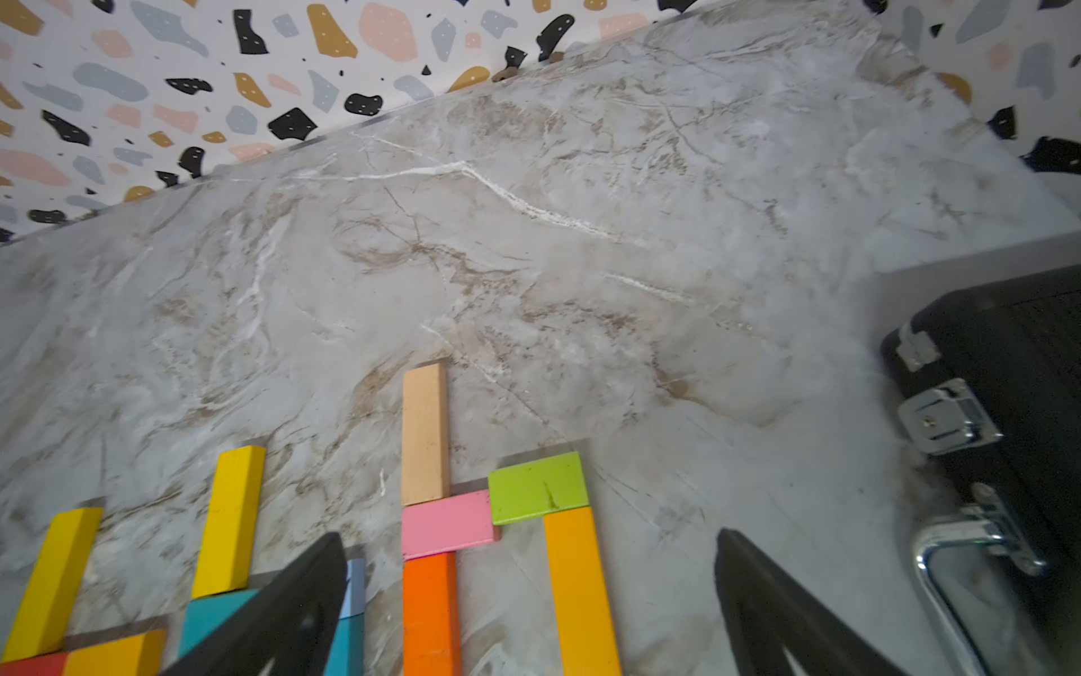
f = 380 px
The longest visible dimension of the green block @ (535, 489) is 0.059m.
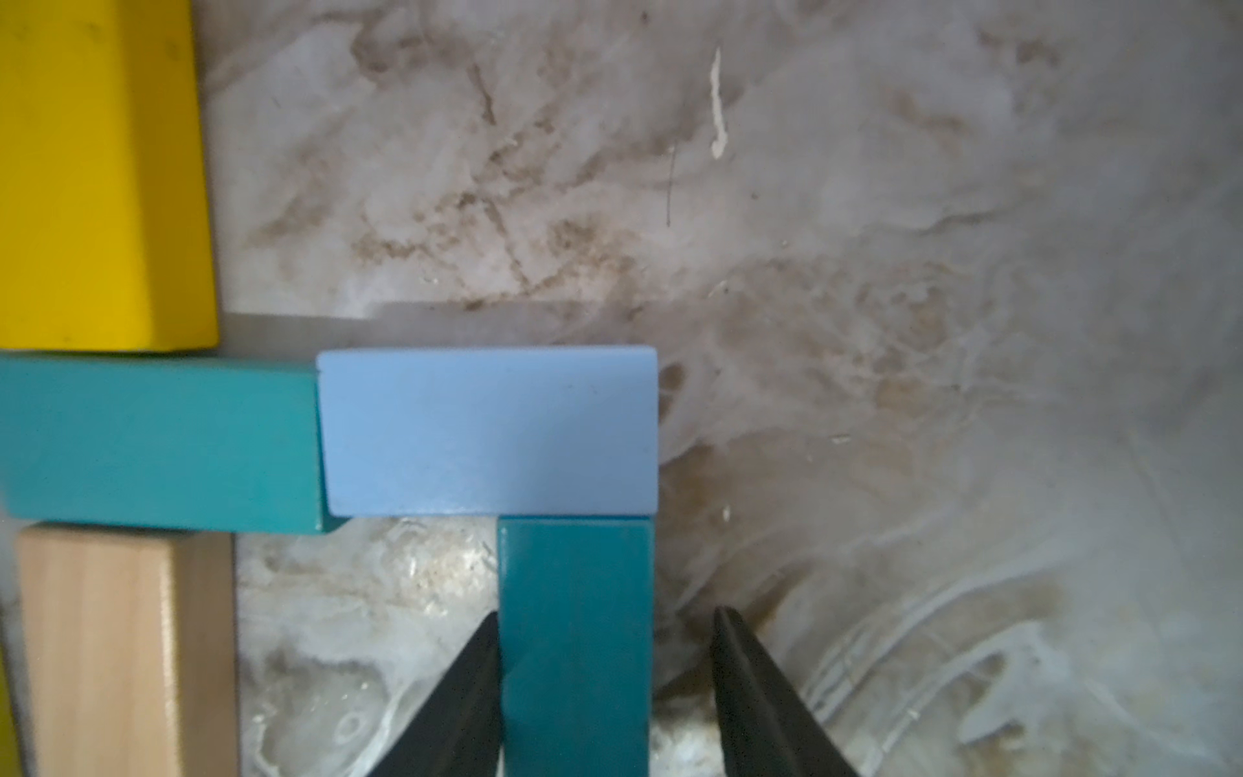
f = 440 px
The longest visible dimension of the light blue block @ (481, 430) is 0.059m.
